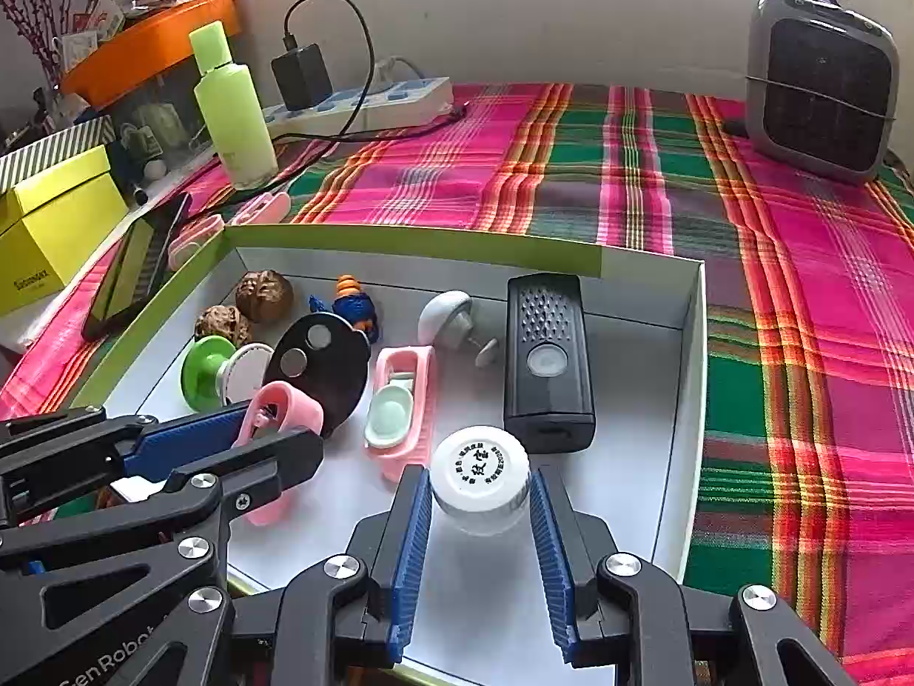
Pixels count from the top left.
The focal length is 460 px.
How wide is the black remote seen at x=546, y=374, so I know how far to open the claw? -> 26mm
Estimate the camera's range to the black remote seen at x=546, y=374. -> 139mm
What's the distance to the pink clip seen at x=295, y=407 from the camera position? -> 142mm
